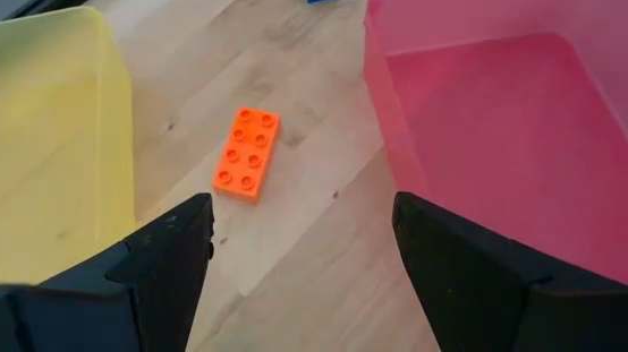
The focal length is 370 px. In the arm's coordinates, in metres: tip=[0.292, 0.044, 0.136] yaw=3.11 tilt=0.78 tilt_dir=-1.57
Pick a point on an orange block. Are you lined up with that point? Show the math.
Orange block: pixel (238, 178)
Going straight down, the gripper lands at: (292, 271)
Gap right in the picture: about -0.035 m
Gap up in the picture: about 0.059 m
Picture right, in the arm's axes = (cos(yaw), sin(yaw)) = (cos(3.11), sin(3.11)) = (-1.000, 0.032)
Picture up, in the arm's axes = (-sin(yaw), cos(yaw)) = (-0.032, -1.000)
Move = gap right * picture right + gap up * picture up = -0.035 * (-1.000, 0.032) + 0.059 * (-0.032, -1.000) = (0.033, -0.060) m
Goal = tip + move = (0.292, 0.044) + (0.033, -0.060) = (0.325, -0.016) m
Distance to move = sqrt(0.033^2 + (-0.060)^2) = 0.068 m
Lined up (within 0.02 m)? 0.068 >= 0.02, so no
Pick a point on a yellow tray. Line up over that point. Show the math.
Yellow tray: pixel (19, 200)
Going straight down, the gripper lands at: (292, 271)
Gap right in the picture: about -0.204 m
Gap up in the picture: about 0.052 m
Picture right, in the arm's axes = (cos(yaw), sin(yaw)) = (cos(3.11), sin(3.11)) = (-1.000, 0.032)
Picture up, in the arm's axes = (-sin(yaw), cos(yaw)) = (-0.032, -1.000)
Move = gap right * picture right + gap up * picture up = -0.204 * (-1.000, 0.032) + 0.052 * (-0.032, -1.000) = (0.202, -0.059) m
Goal = tip + move = (0.292, 0.044) + (0.202, -0.059) = (0.494, -0.015) m
Distance to move = sqrt(0.202^2 + (-0.059)^2) = 0.210 m
Lined up already (within 0.02 m)? 0.210 >= 0.02, so no
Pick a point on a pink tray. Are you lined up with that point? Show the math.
Pink tray: pixel (495, 67)
Going straight down, the gripper lands at: (292, 271)
Gap right in the picture: about 0.164 m
Gap up in the picture: about 0.151 m
Picture right, in the arm's axes = (cos(yaw), sin(yaw)) = (cos(3.11), sin(3.11)) = (-1.000, 0.032)
Picture up, in the arm's axes = (-sin(yaw), cos(yaw)) = (-0.032, -1.000)
Move = gap right * picture right + gap up * picture up = 0.164 * (-1.000, 0.032) + 0.151 * (-0.032, -1.000) = (-0.169, -0.146) m
Goal = tip + move = (0.292, 0.044) + (-0.169, -0.146) = (0.123, -0.102) m
Distance to move = sqrt((-0.169)^2 + (-0.146)^2) = 0.223 m
Lined up (within 0.02 m)? 0.223 >= 0.02, so no
